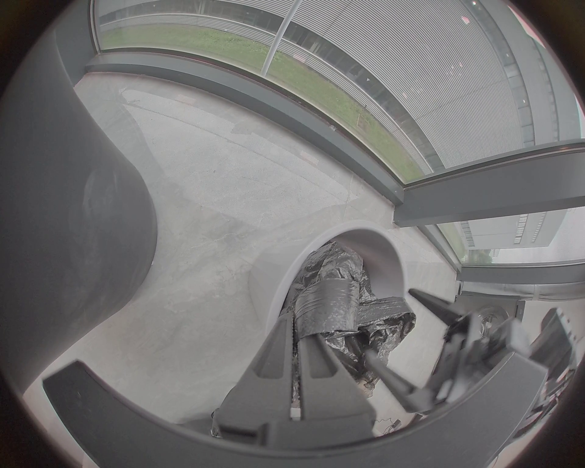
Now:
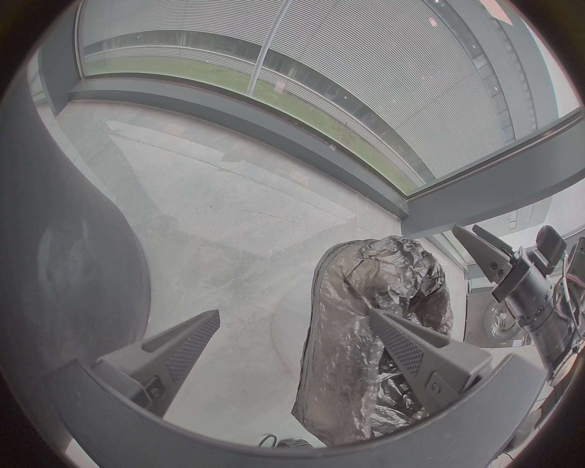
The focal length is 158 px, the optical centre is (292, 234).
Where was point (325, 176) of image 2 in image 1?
[323, 154]
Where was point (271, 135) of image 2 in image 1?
[275, 112]
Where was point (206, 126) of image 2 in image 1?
[216, 100]
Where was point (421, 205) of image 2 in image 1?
[417, 195]
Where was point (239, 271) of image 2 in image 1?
[232, 228]
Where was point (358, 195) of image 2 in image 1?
[354, 176]
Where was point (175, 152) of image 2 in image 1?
[187, 122]
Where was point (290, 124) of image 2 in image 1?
[294, 103]
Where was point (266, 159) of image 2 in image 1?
[268, 134]
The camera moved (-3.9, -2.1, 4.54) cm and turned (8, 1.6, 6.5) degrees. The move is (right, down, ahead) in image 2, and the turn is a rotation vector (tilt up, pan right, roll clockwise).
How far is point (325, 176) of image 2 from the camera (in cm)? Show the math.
Same point in image 1: (323, 154)
Lens distortion: too large to triangulate
Depth ~ 44.4 cm
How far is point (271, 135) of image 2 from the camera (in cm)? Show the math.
Same point in image 1: (275, 112)
Lens distortion: too large to triangulate
Depth ~ 35.3 cm
